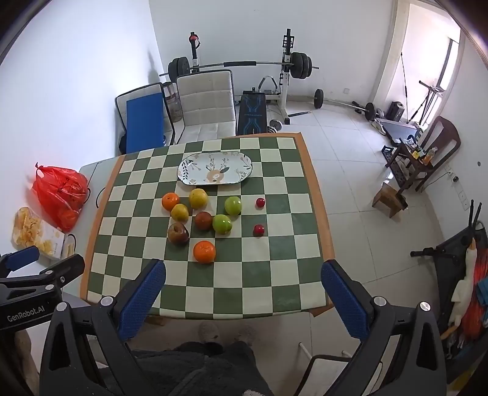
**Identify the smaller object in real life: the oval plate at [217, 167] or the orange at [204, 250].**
orange

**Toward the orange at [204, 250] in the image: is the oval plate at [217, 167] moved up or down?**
down

